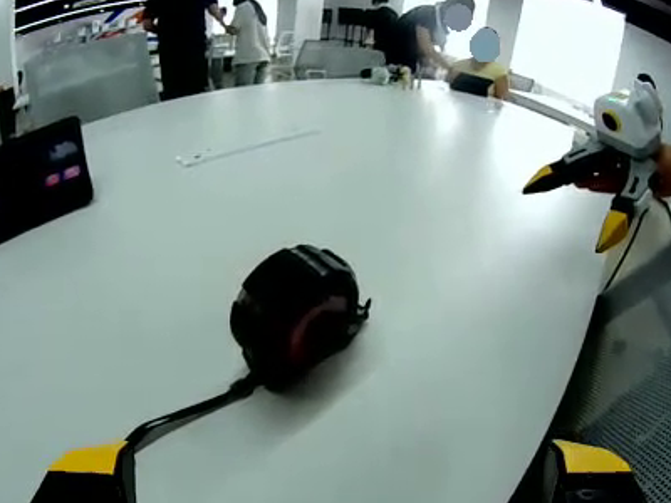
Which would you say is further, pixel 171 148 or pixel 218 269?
pixel 171 148

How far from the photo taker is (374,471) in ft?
0.612

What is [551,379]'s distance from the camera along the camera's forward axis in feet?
0.815

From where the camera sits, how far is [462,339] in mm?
283

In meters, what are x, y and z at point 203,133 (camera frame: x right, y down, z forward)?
(-0.280, -0.256, 0.692)

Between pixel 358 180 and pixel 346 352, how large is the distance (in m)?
0.324

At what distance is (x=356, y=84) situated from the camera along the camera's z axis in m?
1.355

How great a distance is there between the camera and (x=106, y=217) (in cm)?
40.3

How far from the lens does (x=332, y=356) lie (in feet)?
0.852

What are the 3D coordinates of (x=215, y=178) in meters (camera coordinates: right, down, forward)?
(-0.180, -0.112, 0.505)

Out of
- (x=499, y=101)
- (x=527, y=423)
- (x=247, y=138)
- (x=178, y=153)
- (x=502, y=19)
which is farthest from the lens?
(x=502, y=19)

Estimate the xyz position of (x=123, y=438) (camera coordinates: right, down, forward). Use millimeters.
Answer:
(-145, 120, 182)

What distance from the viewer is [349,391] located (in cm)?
23.5

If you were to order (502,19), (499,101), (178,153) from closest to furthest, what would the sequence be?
(178,153) → (499,101) → (502,19)

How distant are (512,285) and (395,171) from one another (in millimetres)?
296

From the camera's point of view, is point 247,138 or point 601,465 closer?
point 601,465

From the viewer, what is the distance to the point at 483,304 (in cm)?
32.2

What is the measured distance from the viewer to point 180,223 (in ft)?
1.297

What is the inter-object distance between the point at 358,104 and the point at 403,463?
39.26 inches

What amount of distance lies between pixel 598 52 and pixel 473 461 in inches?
212.96

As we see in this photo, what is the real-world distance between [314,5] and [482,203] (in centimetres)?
632.9

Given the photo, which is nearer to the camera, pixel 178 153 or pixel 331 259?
pixel 331 259

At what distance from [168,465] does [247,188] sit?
1.231ft
